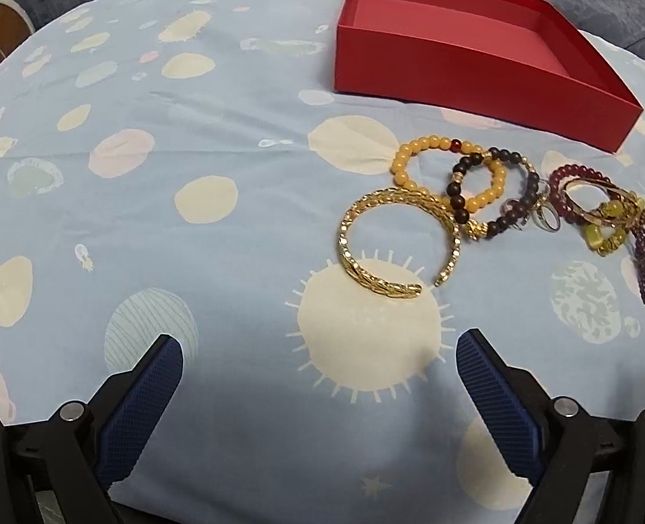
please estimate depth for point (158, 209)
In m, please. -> Roughly 0.175 meters.
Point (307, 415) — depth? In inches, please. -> Roughly 5.0 inches.
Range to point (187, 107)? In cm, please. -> Roughly 22.0 centimeters.
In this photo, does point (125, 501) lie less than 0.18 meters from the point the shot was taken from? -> Yes.
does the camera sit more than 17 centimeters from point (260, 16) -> Yes.
